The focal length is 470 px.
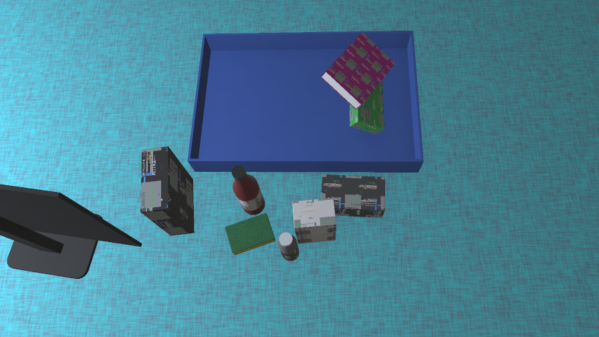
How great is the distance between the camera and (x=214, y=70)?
1.393 metres

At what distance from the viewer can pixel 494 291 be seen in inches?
43.94

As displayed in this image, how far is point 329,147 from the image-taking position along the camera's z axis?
50.31 inches

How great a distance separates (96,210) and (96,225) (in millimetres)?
372

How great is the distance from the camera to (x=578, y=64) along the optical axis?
1.336 m

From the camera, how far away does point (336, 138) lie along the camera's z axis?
1.287m

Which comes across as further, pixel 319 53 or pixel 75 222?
pixel 319 53

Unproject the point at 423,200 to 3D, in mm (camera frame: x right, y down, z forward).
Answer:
(320, 84, 1210)

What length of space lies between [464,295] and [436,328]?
4.07 inches

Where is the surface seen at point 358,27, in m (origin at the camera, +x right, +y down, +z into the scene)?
(0.180, -0.428, 1.426)

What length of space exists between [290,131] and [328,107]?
130mm

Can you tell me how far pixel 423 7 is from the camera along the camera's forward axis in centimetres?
144.1

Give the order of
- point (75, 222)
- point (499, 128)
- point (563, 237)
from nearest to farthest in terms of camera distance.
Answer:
point (75, 222), point (563, 237), point (499, 128)

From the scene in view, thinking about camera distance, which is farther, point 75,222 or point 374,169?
point 374,169

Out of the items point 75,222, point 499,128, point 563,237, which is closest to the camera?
point 75,222

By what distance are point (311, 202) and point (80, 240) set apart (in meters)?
0.620

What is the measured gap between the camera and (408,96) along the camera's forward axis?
4.342 feet

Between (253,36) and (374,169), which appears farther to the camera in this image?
(253,36)

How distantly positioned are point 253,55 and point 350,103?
36.3cm

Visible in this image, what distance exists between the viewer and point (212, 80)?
1380 millimetres

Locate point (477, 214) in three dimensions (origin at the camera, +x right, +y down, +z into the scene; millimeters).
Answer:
(452, 118, 1188)

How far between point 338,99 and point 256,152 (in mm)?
279

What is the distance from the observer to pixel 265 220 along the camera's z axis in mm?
1186
